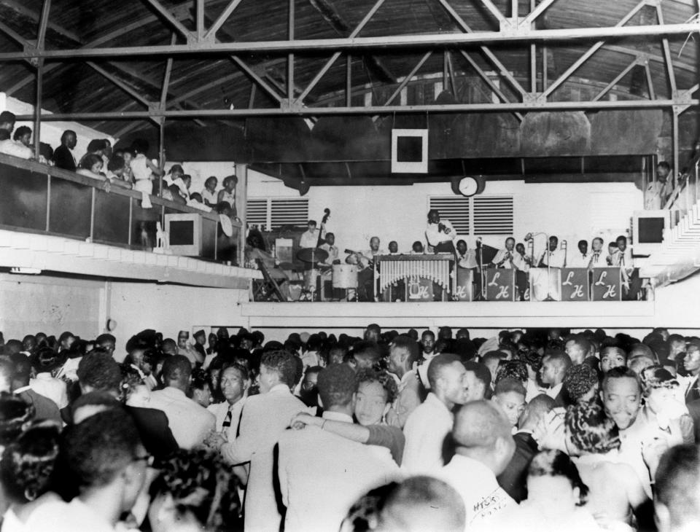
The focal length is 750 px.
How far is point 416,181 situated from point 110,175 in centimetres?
889

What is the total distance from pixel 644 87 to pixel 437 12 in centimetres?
507

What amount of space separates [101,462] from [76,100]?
1259 cm

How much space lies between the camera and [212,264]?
1266 cm

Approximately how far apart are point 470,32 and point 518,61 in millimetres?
6808

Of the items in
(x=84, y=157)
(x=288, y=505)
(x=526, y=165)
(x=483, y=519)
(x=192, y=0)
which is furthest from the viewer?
(x=526, y=165)

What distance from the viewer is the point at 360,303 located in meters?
14.0

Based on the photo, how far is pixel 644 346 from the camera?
677 centimetres

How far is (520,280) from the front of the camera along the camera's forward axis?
13828 mm

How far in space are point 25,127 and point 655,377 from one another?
772 cm

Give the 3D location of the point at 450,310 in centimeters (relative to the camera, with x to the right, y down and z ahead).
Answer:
(184, 82, 1370)

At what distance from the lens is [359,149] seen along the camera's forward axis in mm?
12953

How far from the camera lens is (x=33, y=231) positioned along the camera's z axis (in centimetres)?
806

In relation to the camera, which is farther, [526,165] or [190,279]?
[526,165]

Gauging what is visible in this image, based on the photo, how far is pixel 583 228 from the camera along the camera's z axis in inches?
684

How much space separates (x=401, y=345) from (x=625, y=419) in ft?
7.18

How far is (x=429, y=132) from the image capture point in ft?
42.4

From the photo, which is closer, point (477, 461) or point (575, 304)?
point (477, 461)

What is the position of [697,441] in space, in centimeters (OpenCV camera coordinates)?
(196, 99, 425)

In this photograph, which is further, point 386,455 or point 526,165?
point 526,165

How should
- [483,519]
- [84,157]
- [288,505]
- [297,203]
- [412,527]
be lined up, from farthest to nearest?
[297,203] > [84,157] > [288,505] > [483,519] > [412,527]

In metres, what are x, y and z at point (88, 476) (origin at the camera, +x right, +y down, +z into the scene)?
(-0.90, 0.73, 2.60)

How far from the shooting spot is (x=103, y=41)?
1181 cm
